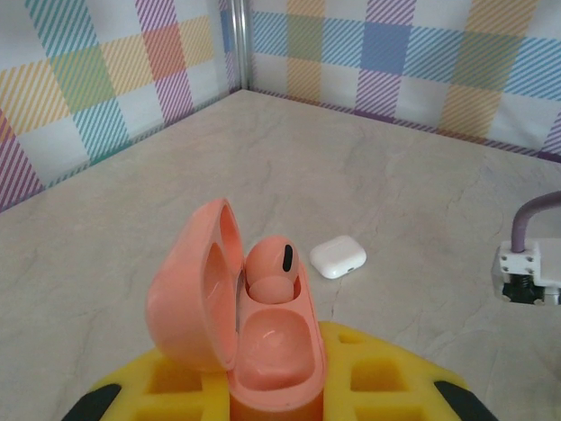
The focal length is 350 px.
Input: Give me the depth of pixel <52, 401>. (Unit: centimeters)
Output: roughly 28.9 cm
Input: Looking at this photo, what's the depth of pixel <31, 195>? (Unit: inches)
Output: roughly 21.4 in
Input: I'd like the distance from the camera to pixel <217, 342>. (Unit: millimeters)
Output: roughly 63 mm
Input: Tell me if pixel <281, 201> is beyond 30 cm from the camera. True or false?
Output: true
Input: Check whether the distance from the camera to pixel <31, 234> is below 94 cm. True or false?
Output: true
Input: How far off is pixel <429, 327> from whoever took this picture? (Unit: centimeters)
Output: roughly 34.0 cm
